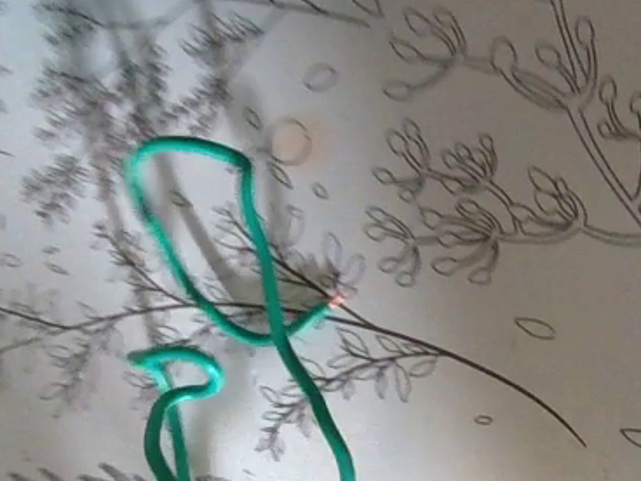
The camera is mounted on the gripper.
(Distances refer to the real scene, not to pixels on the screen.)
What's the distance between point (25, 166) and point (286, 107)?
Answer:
2.7 inches.
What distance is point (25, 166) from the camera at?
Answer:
6.4 inches.
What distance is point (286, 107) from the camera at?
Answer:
5.3 inches.
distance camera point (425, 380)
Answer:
5.0 inches.
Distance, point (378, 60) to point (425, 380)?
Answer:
2.4 inches.
